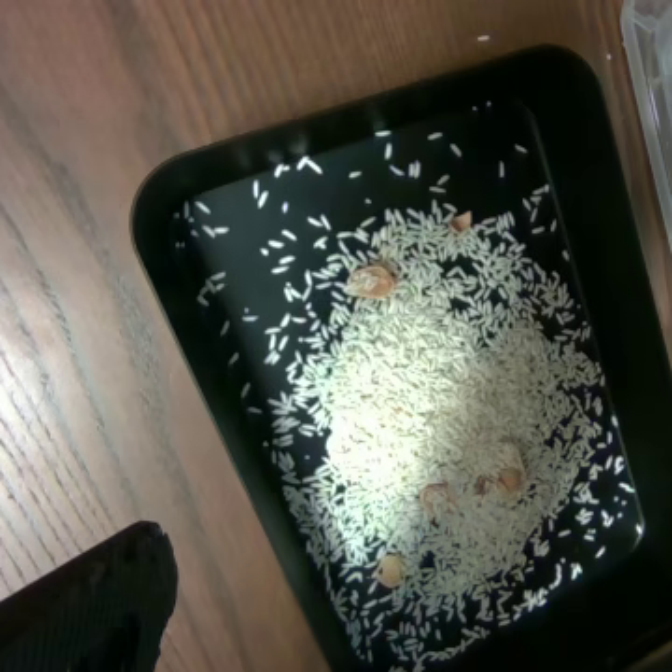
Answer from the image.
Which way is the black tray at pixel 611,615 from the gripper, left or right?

Right.

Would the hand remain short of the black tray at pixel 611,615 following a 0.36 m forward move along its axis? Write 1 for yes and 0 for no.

0

